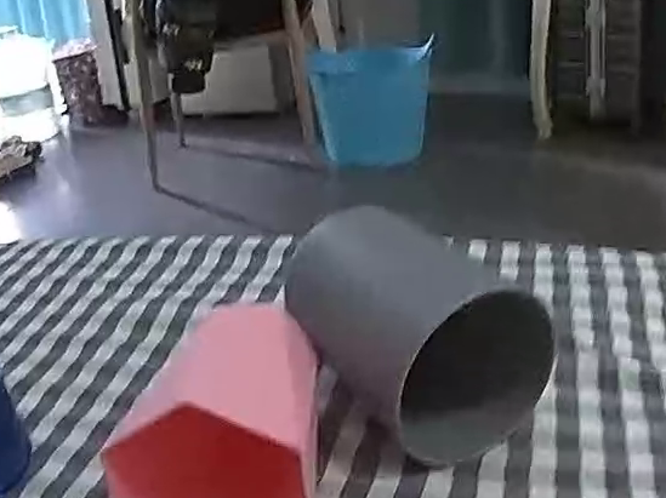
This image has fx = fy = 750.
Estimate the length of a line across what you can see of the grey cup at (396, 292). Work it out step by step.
True size: about 11.7 cm
Edges: (327, 217), (520, 428)
Size in pixels = sqrt((520 - 327)^2 + (428 - 217)^2) = 286 px
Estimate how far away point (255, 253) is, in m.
0.44
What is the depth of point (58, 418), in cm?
32.3
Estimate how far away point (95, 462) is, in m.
0.29
